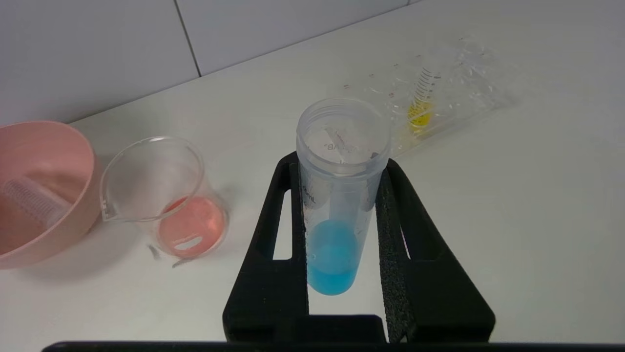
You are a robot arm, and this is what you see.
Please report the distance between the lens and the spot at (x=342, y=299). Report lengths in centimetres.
31.0cm
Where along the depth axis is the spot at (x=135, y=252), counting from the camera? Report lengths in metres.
0.332m
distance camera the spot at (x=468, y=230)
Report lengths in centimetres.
35.2cm
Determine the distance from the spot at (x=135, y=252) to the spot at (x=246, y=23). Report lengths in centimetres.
33.4cm
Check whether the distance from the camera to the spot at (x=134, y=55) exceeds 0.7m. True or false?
False
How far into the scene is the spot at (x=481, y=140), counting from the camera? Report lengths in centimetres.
42.0cm
